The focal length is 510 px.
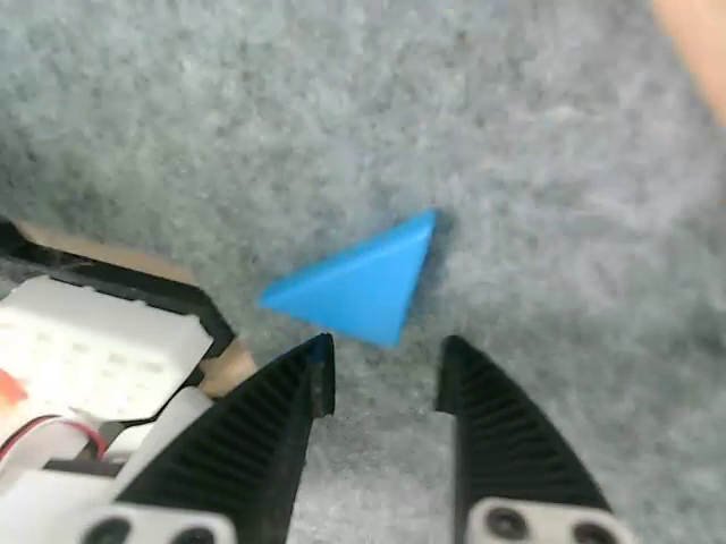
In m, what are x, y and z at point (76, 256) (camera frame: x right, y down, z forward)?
(-0.084, -0.003, 0.155)

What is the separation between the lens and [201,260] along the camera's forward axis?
130mm

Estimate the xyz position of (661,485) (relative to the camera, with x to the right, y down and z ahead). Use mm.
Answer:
(78, 56, 132)

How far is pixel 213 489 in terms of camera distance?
0.082 m

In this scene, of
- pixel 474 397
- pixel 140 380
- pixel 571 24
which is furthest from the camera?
pixel 140 380

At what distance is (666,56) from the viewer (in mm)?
81

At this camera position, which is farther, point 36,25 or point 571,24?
point 36,25

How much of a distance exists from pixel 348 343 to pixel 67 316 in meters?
0.082

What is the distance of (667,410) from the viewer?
11.9cm

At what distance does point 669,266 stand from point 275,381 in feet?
0.266

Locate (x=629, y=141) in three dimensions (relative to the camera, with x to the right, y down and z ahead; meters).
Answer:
(0.047, -0.022, 0.089)

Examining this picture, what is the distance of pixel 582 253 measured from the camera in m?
0.103

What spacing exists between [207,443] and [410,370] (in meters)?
0.061

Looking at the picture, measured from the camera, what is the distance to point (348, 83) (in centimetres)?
9.5

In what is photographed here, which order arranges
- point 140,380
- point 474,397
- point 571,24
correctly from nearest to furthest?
point 571,24 < point 474,397 < point 140,380

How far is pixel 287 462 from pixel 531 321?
0.198 ft

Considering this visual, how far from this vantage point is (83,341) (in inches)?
5.80

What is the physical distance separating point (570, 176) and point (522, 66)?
22 mm

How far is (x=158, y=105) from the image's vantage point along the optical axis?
0.353 feet

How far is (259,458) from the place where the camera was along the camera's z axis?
89 millimetres

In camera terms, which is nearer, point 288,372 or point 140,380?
point 288,372

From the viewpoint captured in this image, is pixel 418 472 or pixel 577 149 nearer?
pixel 577 149

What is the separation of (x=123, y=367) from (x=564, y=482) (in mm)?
121
